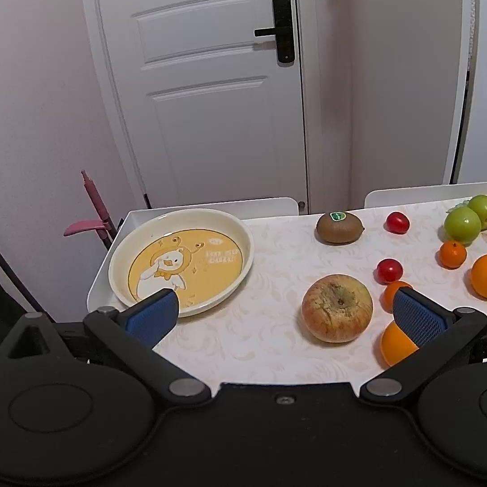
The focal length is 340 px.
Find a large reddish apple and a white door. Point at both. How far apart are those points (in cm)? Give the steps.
Large reddish apple: at (336, 307), depth ≈ 30.3 cm
White door: at (201, 53), depth ≈ 110.3 cm
Offset in the image plane ≈ 77.5 cm
Depth offset = 110.3 − 30.3 = 80.0 cm
Total distance = √(offset in the image plane² + depth offset²) = √(77.5² + 80.0²) = 111.4 cm
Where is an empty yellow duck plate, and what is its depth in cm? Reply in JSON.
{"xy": [182, 260], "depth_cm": 44.0}
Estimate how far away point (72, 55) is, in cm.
90.2
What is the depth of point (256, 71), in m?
1.16
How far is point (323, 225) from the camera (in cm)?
44.7
